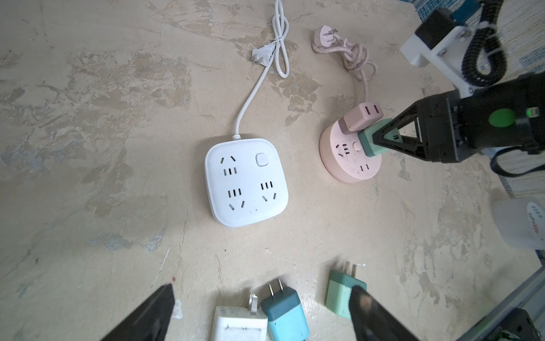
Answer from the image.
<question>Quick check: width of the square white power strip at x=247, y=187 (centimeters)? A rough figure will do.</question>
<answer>I'd estimate 10cm.</answer>
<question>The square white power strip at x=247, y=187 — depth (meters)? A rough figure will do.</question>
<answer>Maybe 0.23m.</answer>
